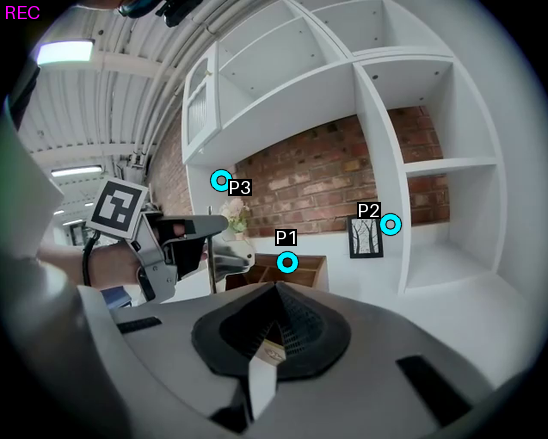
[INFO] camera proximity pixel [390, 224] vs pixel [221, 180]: Pixel [390, 224]
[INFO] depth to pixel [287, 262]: 268mm
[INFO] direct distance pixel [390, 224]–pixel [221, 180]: 751mm
